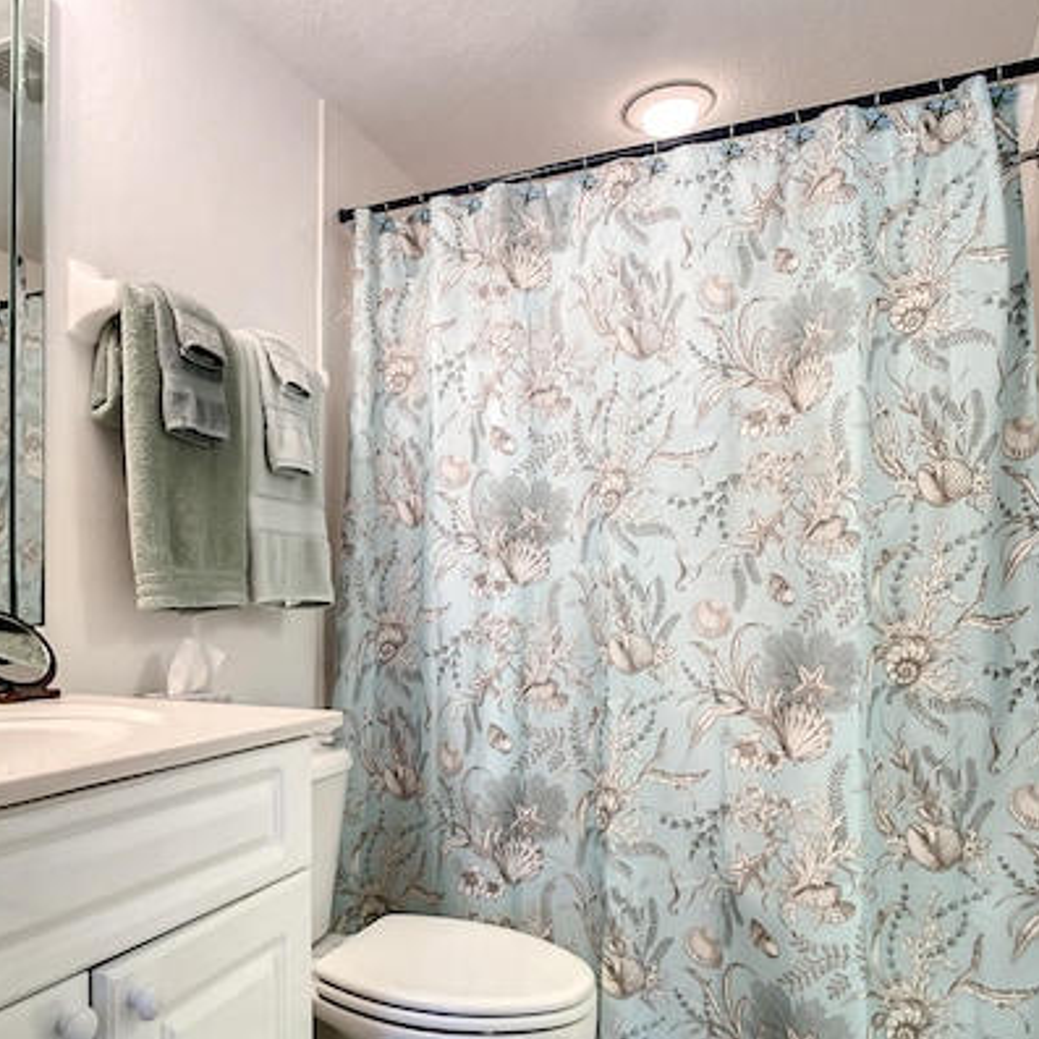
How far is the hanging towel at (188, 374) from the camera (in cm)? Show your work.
Opposite edges: (181, 295), (196, 442)
Actual span ≈ 24.5 cm
Apparent span = √((196 − 181)² + (442 − 295)²) = 148 px
Focal length ≈ 850 px
Depth = focal length × actual span / apparent span = 850 × 24.5 / 148 = 140.7 cm
